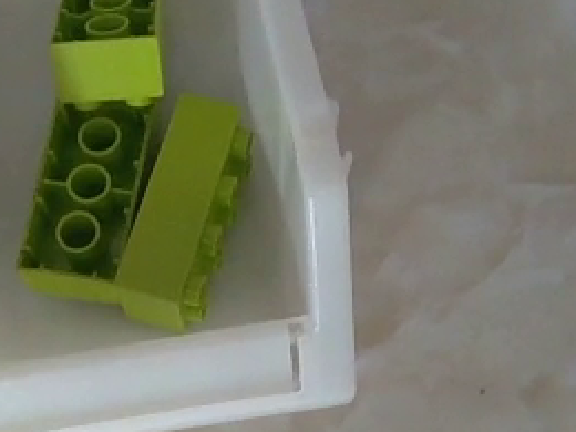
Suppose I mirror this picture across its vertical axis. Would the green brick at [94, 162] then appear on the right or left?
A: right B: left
A
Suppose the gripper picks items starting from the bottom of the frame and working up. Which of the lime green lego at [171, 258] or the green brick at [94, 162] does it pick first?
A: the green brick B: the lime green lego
B
